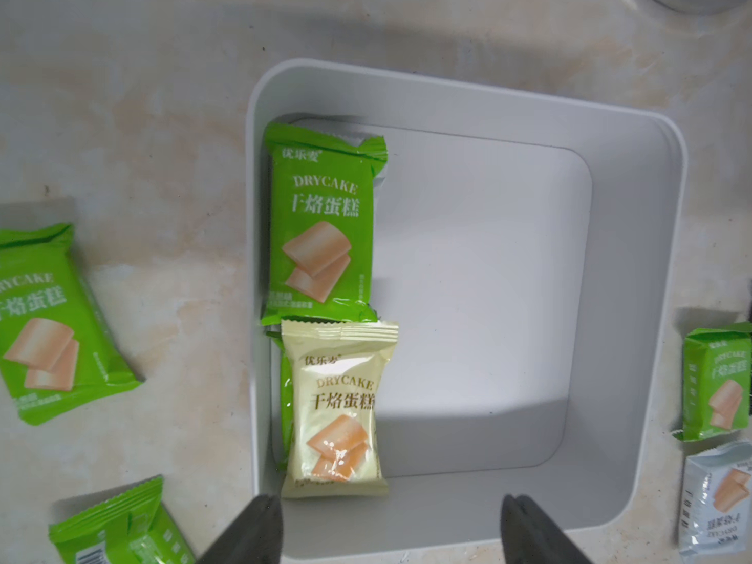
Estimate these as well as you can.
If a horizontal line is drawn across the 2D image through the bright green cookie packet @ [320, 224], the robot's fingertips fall below it.
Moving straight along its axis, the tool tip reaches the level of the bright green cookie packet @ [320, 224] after 8.3 centimeters.
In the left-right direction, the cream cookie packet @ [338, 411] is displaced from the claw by 1.8 centimeters to the left.
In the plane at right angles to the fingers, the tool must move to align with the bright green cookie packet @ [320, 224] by 2.4 centimeters to the left and 5.0 centimeters up.
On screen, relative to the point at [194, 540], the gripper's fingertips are higher.
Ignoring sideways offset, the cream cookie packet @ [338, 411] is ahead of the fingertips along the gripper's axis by 6.0 centimeters.
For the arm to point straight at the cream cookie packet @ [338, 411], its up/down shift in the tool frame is 2.6 centimeters down.
